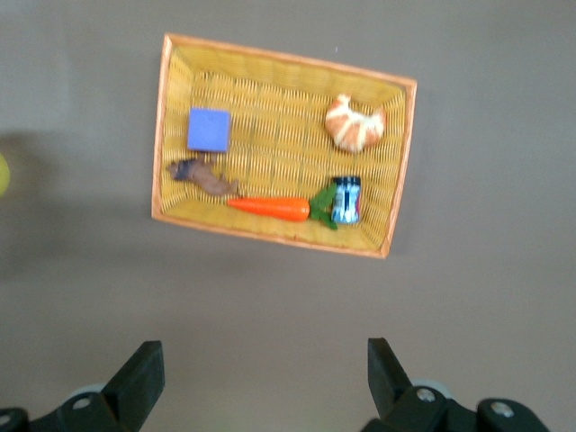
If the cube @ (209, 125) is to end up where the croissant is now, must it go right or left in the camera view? right
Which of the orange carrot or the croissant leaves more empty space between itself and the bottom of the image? the croissant
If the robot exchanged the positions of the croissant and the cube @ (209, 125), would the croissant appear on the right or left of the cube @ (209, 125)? left
